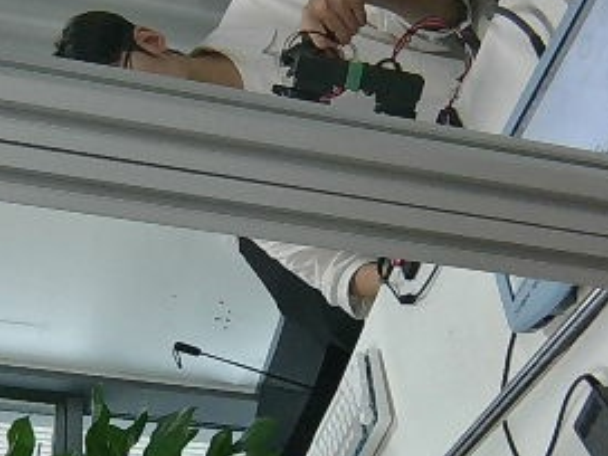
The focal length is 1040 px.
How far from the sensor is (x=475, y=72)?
49.08 inches

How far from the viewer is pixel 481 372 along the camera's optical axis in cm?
109.5

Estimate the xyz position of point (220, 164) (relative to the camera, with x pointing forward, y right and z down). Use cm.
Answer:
(46.6, -3.7, -2.8)

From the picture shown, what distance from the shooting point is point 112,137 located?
1.484ft

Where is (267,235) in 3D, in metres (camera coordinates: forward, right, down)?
(0.491, -0.017, 0.004)

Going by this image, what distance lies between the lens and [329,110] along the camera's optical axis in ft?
1.586

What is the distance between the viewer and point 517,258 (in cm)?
52.2

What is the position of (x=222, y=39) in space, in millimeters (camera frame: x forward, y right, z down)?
(1641, -127, -289)

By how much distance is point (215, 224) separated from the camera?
48.2 cm

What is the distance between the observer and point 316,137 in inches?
18.56

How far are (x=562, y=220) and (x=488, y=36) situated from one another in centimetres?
74.1

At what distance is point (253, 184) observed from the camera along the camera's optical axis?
0.475m

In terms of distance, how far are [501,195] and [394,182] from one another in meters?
0.053

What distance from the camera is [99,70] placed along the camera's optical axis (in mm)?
457
